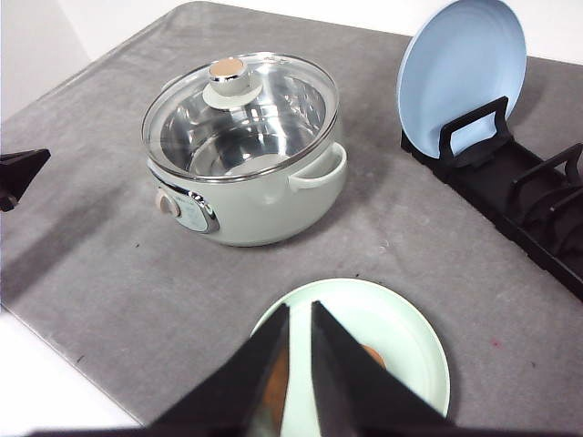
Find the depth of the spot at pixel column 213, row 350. The spot at pixel column 213, row 350 appears at a camera distance of 0.451 m.
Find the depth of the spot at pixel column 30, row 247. The spot at pixel column 30, row 247 appears at a camera distance of 0.584 m.
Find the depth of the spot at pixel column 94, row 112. The spot at pixel column 94, row 112 appears at a camera distance of 0.779 m.
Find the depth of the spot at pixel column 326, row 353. The spot at pixel column 326, row 353 appears at a camera distance of 0.092 m.
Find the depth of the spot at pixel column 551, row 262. The spot at pixel column 551, row 262 appears at a camera distance of 0.447 m.
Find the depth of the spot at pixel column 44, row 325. The spot at pixel column 44, row 325 appears at a camera distance of 0.500 m.
